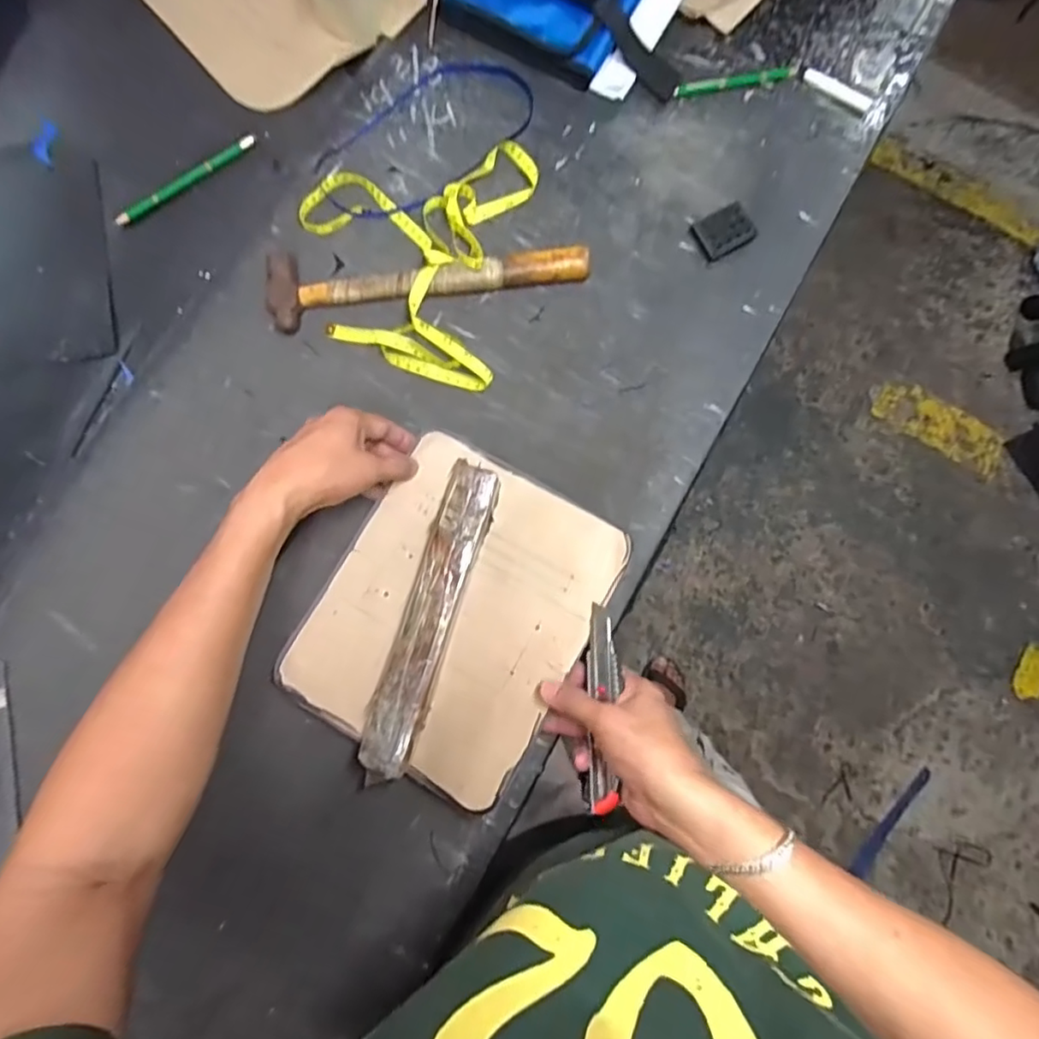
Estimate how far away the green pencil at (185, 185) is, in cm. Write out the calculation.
Opposite edges: (115, 224), (255, 137)
Physical span across the view ≈ 16.6 cm
Span in pixels = sqrt((255 - 115)^2 + (224 - 137)^2) = 165 px
Focal length ≈ 590 px
Distance from the camera = focal length * physical span / span in pixels = 590 * 16.6 / 165 = 59.4 cm
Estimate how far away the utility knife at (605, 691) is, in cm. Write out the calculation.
Opposite edges: (604, 608), (601, 816)
Physical span across the view ≈ 16.7 cm
Span in pixels = sqrt((604 - 601)^2 + (816 - 608)^2) = 208 px
Distance from the camera = focal length * physical span / span in pixels = 590 * 16.7 / 208 = 47.4 cm
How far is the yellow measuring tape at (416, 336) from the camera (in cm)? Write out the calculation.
Opposite edges: (488, 152), (488, 388)
Physical span across the view ≈ 22.7 cm
Span in pixels = 388 - 152 = 236 px
Distance from the camera = focal length * physical span / span in pixels = 590 * 22.7 / 236 = 56.8 cm
